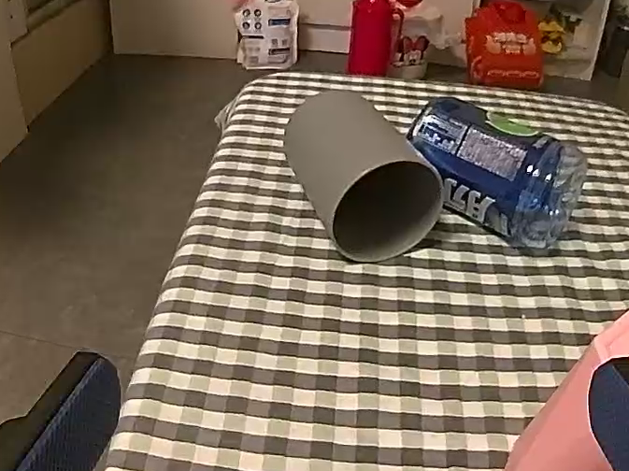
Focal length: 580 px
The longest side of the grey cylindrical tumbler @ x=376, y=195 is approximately 11.3 cm.
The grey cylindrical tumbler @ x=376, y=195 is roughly 6.3 cm across.
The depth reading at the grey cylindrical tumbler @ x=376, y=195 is 37.1 cm.
